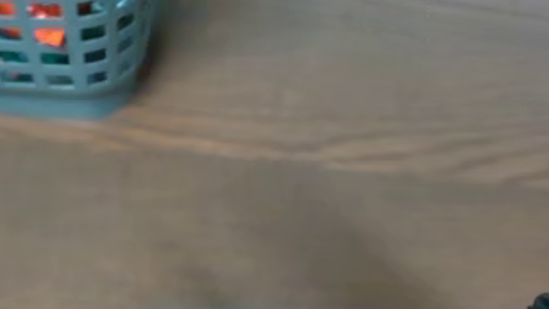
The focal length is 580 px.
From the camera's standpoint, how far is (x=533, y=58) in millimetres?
602

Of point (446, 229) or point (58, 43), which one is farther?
point (446, 229)

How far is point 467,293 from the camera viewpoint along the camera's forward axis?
1.335ft

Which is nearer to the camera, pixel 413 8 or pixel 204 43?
pixel 204 43

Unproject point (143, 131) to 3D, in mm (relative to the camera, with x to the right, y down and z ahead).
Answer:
(-110, -20, 477)

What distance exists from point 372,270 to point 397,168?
10.1cm

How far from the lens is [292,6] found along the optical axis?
0.626 metres

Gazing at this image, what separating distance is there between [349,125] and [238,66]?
0.394ft

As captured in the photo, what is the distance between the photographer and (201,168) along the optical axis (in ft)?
1.495

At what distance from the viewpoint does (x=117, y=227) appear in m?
0.409

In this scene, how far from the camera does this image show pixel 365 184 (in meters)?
0.463

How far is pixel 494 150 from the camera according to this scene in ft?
1.652

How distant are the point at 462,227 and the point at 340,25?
258 millimetres

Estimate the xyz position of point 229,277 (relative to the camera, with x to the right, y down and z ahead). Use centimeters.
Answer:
(-3.1, 8.3, 39.2)

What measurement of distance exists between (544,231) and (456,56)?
208 mm

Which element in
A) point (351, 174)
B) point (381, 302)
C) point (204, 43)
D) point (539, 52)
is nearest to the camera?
point (381, 302)

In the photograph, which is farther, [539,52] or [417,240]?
[539,52]

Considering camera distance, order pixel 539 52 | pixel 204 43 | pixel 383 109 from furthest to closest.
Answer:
pixel 539 52 → pixel 204 43 → pixel 383 109

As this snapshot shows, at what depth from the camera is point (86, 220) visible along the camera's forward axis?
410mm

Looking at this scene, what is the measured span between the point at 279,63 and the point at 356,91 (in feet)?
0.255

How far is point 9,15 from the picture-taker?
379 millimetres

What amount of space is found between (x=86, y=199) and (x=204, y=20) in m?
0.252

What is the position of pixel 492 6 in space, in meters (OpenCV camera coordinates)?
(0.236, -0.163, 0.662)
